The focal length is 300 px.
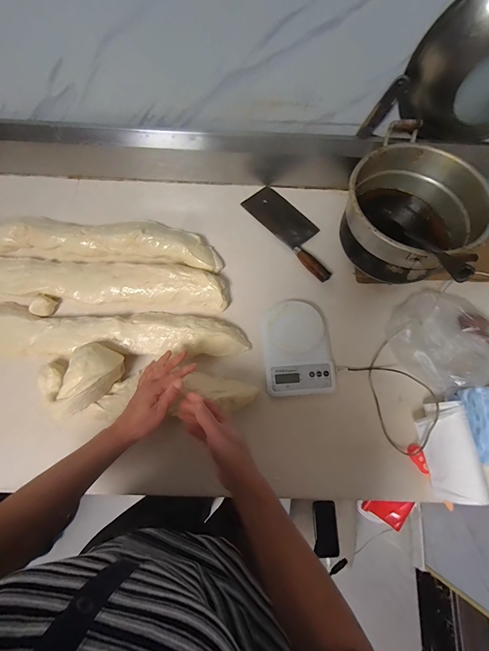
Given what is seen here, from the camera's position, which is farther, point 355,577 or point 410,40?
point 355,577

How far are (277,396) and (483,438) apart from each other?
1.271 feet

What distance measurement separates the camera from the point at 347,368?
64.6 cm

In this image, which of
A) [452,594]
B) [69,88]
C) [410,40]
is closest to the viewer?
[410,40]

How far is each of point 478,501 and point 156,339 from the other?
668 mm

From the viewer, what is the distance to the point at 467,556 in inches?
40.50

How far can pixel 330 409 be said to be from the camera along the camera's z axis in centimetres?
62.1

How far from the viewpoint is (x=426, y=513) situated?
123.7cm

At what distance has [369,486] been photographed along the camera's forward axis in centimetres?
59.8

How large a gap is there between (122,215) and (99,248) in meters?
0.163

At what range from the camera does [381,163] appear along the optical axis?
26.35 inches

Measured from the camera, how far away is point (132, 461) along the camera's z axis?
595mm

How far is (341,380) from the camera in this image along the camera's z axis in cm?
63.8

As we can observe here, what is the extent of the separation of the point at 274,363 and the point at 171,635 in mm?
472

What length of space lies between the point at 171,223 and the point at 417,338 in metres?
0.653

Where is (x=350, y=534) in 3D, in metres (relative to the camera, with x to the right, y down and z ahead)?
(0.356, 0.704, 1.023)

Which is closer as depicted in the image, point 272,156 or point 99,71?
point 99,71

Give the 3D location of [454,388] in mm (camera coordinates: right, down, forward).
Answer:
(426, 127, 616)

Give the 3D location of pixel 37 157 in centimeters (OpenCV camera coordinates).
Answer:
(-50.1, -40.7, 74.0)

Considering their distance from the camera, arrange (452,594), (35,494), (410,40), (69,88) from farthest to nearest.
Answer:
(452,594), (69,88), (410,40), (35,494)

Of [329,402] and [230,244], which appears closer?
[329,402]

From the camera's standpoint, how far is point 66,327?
626mm

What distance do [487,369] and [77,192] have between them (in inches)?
40.25
